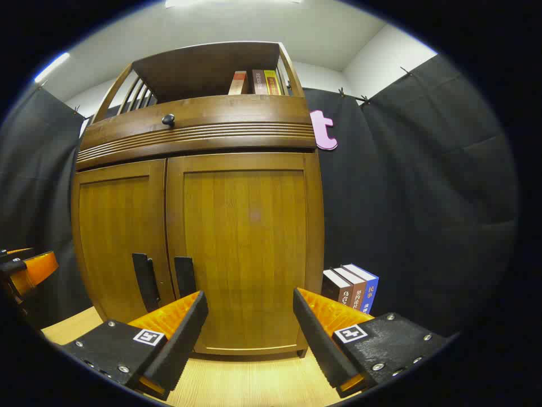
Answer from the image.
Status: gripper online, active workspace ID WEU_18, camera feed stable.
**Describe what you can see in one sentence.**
A wooden cabinet with two closed doors, a drawer and an open top shelf stands in front of black curtains, with books beside it and gripper jaws in the foreground.

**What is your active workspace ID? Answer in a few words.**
WEU_18

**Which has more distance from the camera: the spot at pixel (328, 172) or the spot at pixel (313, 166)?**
spot at pixel (328, 172)

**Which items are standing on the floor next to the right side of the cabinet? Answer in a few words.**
Three thick books

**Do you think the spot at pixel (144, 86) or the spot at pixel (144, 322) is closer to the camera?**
spot at pixel (144, 322)

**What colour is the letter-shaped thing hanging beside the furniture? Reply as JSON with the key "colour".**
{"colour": "pink"}

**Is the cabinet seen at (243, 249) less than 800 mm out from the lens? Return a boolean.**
True

